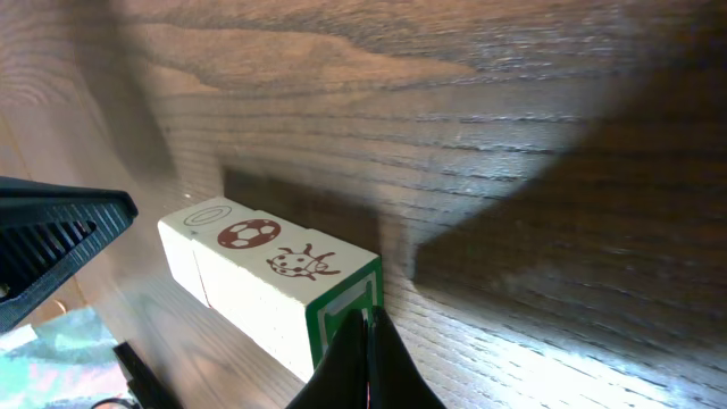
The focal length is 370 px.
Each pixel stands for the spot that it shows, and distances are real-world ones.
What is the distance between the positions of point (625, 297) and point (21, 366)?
119.6cm

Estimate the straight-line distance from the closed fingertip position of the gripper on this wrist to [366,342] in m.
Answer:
0.017

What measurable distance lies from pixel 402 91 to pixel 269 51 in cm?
5.0

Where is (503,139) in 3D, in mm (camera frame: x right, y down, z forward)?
(28, -12, 72)

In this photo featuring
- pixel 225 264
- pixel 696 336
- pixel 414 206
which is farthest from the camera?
pixel 225 264

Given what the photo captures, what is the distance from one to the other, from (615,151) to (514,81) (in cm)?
2.1

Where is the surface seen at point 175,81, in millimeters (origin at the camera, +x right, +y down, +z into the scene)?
(-80, -53, 159)

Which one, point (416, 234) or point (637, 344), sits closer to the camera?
point (637, 344)

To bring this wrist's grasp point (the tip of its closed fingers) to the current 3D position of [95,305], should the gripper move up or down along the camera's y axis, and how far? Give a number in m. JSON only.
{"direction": "down", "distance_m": 0.176}

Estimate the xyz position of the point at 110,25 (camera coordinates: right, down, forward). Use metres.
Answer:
(-0.129, -0.092, 0.189)

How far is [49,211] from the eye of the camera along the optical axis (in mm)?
171

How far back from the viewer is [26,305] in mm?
174

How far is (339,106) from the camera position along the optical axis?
0.099m

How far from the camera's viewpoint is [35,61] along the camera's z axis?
1.128ft

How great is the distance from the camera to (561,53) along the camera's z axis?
61 mm

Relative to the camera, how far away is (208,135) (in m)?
0.156

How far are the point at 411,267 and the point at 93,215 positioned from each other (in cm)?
16.3

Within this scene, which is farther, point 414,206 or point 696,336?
point 414,206

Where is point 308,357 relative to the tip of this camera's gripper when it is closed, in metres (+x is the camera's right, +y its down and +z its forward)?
(-0.013, 0.005, 0.000)

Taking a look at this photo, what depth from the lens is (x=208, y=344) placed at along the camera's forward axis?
0.268 m

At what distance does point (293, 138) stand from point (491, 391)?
0.092 m

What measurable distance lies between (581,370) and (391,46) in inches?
3.20

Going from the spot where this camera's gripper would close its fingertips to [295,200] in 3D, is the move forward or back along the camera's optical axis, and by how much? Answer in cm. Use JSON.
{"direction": "forward", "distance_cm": 3.3}

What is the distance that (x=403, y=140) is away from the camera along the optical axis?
0.088m

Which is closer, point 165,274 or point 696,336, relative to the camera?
point 696,336

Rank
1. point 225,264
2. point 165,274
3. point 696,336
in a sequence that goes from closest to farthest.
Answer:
1. point 696,336
2. point 225,264
3. point 165,274

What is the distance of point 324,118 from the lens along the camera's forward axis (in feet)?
0.343
